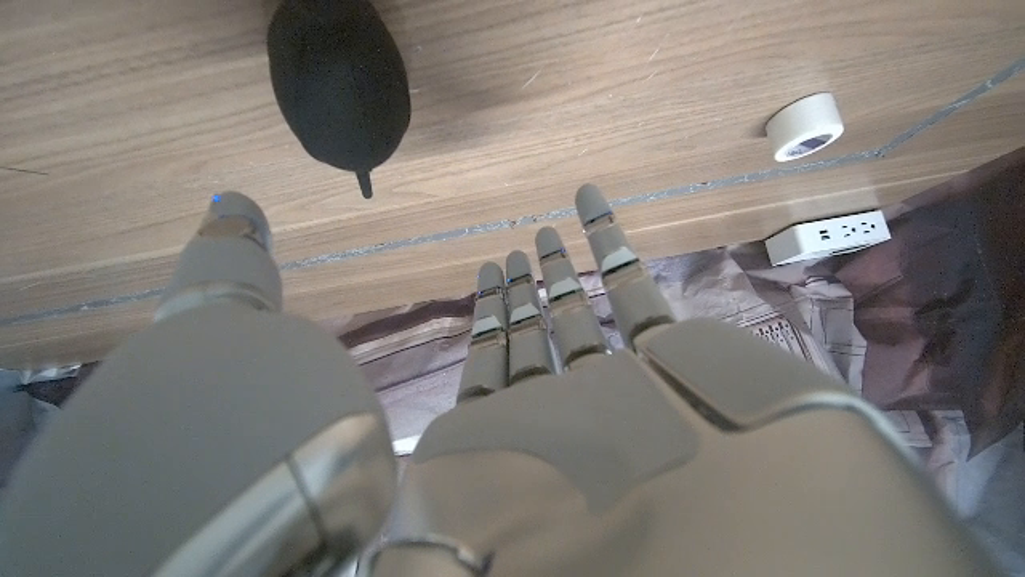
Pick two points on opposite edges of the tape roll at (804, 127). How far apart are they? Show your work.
Physical span ≈ 3.9 cm
Edge pixels: (795, 101), (812, 152)
Span in the image = √((812 − 795)² + (152 − 101)²) = 54 px
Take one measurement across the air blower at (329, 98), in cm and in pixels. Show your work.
Physical span ≈ 4.9 cm
Edge pixels: (278, 105), (409, 88)
Span in the image = √((409 − 278)² + (105 − 88)²) = 132 px
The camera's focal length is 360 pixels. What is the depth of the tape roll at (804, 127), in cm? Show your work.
Distance = focal length × physical span ÷ span in the image = 360 × 3.9 ÷ 54 = 26.0 cm
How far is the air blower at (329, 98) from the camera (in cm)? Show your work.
Distance = focal length × physical span ÷ span in the image = 360 × 4.9 ÷ 132 = 13.4 cm
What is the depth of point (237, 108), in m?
0.183
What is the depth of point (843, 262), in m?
0.634
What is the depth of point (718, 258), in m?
0.621
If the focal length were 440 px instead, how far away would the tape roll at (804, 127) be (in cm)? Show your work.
Distance = focal length × physical span ÷ span in the image = 440 × 3.9 ÷ 54 = 31.8 cm
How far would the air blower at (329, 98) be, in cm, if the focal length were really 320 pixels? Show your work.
Distance = focal length × physical span ÷ span in the image = 320 × 4.9 ÷ 132 = 11.9 cm
